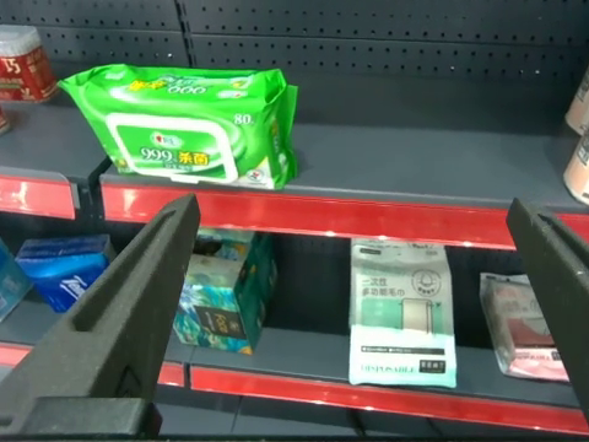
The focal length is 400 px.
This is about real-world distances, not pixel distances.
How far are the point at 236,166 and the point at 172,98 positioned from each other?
0.074 meters

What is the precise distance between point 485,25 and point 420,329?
0.443 m

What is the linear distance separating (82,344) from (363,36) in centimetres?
55.4

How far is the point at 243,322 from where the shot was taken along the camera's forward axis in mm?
599

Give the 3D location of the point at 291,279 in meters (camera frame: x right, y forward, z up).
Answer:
(-0.005, 0.785, -0.113)

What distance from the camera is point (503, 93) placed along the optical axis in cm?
51.9

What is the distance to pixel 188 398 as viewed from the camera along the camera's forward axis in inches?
35.23

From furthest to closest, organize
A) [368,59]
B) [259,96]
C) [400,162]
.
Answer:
[368,59] → [400,162] → [259,96]

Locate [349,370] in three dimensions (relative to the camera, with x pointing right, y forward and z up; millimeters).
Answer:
(86, 628, -235)

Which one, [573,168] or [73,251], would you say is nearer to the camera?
[573,168]

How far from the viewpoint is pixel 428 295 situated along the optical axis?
0.638 meters

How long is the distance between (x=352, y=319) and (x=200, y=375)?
0.840 feet

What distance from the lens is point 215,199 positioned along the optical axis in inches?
15.31

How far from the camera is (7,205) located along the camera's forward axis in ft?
1.402

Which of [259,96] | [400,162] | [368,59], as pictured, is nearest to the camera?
[259,96]

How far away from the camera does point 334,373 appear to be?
0.627m

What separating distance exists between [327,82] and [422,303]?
0.369m

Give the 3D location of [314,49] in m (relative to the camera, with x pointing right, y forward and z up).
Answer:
(0.029, 0.566, 0.239)

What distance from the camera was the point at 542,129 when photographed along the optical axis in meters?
0.460

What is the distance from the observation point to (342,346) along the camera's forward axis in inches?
26.29

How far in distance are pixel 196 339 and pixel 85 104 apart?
412 millimetres

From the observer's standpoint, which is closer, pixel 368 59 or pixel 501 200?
pixel 501 200

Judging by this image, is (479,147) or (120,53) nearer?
(479,147)
